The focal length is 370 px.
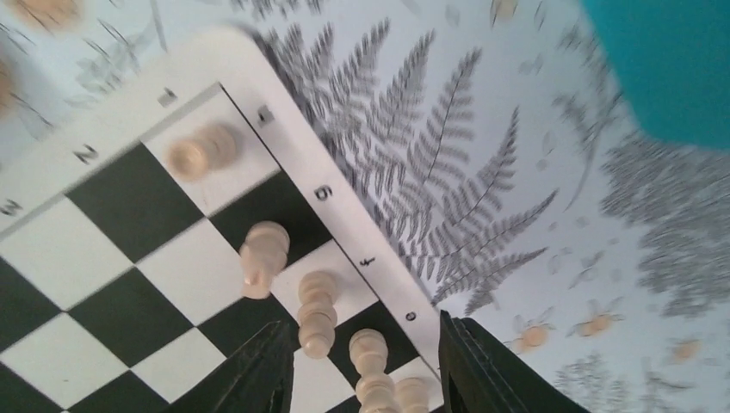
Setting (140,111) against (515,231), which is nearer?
(140,111)

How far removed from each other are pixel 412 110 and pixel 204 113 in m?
0.08

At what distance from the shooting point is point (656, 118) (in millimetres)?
149

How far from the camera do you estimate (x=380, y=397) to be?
5.65 inches

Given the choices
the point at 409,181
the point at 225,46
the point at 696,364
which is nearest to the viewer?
the point at 225,46

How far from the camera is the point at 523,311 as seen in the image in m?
0.18

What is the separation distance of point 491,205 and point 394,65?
2.87 inches

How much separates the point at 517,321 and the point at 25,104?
225mm

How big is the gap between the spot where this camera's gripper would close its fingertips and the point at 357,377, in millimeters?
98

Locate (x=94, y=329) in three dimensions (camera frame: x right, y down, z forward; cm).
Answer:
(-11.8, 5.2, 15.8)

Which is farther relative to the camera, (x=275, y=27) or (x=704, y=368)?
(x=704, y=368)

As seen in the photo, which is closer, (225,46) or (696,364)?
(225,46)

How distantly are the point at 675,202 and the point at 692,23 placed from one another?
97 millimetres

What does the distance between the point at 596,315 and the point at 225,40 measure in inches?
8.39

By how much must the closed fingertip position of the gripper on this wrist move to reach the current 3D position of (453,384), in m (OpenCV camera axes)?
(0.020, 0.010, -0.002)

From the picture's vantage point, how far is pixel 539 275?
17.8 centimetres

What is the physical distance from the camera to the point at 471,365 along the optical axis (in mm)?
76

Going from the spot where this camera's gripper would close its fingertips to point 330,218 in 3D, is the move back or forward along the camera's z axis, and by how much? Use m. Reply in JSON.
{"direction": "forward", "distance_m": 0.060}

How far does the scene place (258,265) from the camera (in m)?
0.12

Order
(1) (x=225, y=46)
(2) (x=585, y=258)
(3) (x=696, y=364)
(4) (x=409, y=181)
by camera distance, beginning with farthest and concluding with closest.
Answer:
(3) (x=696, y=364), (2) (x=585, y=258), (4) (x=409, y=181), (1) (x=225, y=46)

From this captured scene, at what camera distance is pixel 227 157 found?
137 millimetres

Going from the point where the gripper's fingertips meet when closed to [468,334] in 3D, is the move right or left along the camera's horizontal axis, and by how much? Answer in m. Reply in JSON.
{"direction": "right", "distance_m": 0.021}

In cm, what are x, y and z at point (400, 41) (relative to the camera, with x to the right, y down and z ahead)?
(1.3, -6.4, 13.9)

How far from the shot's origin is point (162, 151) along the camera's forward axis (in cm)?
14.0

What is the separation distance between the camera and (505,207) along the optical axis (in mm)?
165

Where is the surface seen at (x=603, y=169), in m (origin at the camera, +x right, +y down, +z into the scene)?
(0.107, -0.018, 0.165)

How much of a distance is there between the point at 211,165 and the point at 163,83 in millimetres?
42
